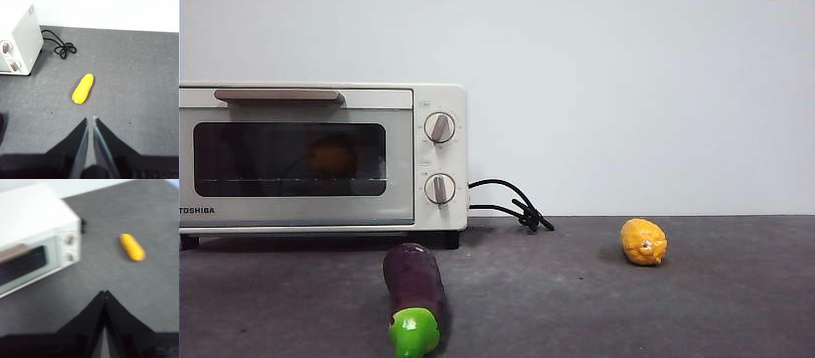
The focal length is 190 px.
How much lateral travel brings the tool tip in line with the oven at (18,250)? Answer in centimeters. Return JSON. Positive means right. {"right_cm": -18.7}
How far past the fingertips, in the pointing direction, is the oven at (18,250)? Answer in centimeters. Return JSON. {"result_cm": 28.8}
